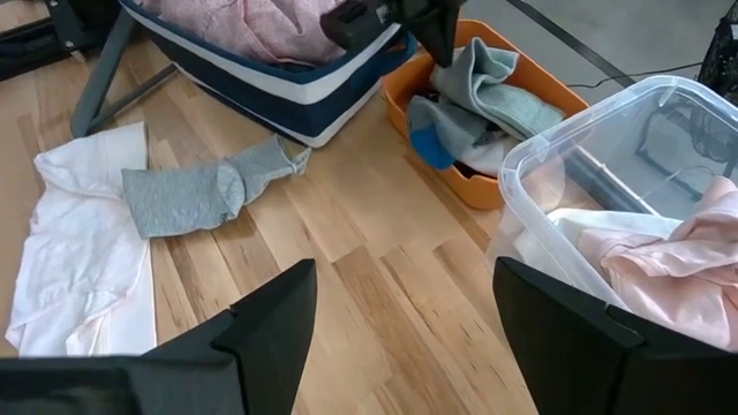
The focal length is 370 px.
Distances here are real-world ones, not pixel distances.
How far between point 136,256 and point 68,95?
28.7 centimetres

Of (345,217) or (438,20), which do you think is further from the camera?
(345,217)

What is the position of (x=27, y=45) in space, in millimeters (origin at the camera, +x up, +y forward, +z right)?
(223, 503, -475)

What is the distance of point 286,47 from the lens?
36.5cm

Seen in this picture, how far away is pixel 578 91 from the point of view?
1627 mm

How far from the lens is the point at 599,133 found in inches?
11.24

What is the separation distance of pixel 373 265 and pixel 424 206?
0.086m

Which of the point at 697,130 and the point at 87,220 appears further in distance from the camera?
the point at 87,220

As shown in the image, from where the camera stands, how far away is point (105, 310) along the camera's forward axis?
1.137 feet

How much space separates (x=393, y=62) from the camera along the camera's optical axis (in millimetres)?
419

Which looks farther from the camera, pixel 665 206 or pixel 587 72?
pixel 587 72

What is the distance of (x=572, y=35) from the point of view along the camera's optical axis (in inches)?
71.39

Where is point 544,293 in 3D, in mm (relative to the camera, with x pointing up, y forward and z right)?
(-18, 80, 36)

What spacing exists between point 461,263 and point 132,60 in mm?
528

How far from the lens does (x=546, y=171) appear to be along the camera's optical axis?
0.279m

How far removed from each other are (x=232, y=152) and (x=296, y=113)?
119 mm

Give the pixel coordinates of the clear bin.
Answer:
[600,137]

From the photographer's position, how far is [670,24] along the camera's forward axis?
1.837m
